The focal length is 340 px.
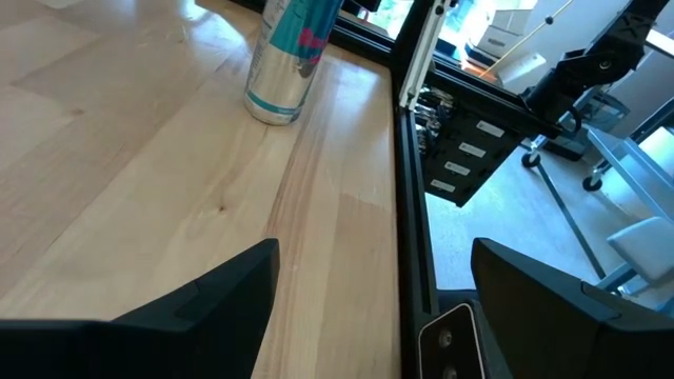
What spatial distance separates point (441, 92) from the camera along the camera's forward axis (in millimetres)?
518

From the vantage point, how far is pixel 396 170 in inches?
12.83

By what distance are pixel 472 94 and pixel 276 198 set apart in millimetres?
391

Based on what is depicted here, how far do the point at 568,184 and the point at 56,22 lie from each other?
292.3 cm

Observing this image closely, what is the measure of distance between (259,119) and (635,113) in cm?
319.0

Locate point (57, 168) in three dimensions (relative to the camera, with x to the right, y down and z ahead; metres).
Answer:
(-0.162, -0.014, 0.193)

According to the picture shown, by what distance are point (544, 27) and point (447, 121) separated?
2573mm

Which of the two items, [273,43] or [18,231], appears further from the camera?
[273,43]

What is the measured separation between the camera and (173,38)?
0.335m

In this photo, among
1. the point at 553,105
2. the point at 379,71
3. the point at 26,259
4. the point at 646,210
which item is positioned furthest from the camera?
the point at 646,210

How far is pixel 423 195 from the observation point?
30.2cm

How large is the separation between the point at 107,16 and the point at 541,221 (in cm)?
217.9

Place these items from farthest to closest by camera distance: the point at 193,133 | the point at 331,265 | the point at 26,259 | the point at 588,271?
the point at 588,271
the point at 193,133
the point at 331,265
the point at 26,259

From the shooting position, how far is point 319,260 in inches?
8.56

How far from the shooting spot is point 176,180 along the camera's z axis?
8.60 inches

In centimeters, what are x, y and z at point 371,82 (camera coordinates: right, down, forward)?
(4.0, -14.2, 43.8)

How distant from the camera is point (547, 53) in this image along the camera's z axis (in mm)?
2562

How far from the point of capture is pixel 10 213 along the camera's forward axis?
0.548 feet

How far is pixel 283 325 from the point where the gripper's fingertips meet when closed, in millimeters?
95

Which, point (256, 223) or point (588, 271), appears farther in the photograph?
point (588, 271)

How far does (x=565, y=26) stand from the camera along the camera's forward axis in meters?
2.428

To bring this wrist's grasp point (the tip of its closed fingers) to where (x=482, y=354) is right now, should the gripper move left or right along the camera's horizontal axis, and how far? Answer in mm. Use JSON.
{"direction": "right", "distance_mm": 53}

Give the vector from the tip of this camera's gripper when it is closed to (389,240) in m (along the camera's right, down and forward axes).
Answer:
(0.026, 0.016, 0.143)

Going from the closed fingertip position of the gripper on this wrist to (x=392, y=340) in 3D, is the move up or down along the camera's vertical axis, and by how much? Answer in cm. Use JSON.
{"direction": "down", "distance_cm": 6.6}

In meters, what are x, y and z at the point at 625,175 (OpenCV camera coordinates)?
(1.878, -0.119, 2.224)

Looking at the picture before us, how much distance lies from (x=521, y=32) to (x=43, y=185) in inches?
119.68
